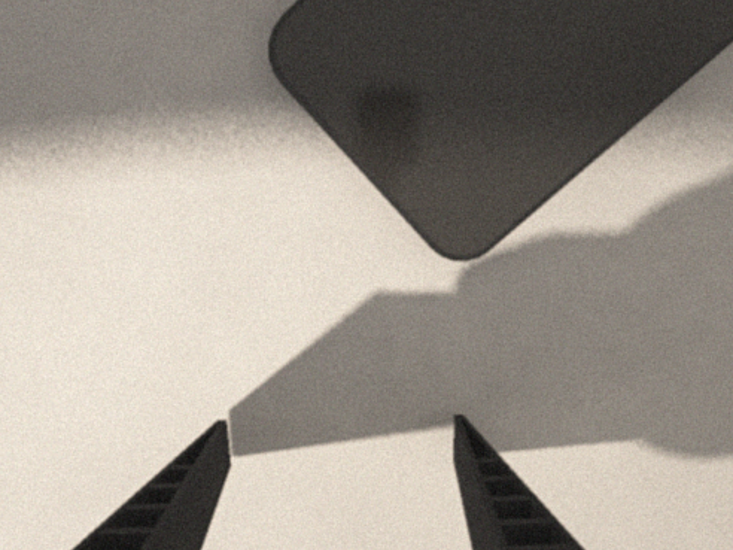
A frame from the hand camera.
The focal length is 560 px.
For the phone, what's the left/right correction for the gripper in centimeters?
4.3 cm to the right.
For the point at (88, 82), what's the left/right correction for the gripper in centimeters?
6.1 cm to the left.
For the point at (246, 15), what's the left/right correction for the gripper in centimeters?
2.1 cm to the left.
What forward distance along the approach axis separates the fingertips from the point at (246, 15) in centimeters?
About 0.5 cm along the axis.
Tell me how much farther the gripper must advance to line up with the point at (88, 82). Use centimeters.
Roughly 0.6 cm.
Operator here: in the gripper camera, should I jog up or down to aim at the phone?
Up, in its own frame.
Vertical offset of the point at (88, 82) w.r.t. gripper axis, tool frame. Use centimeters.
Nudge it 9.6 cm up.
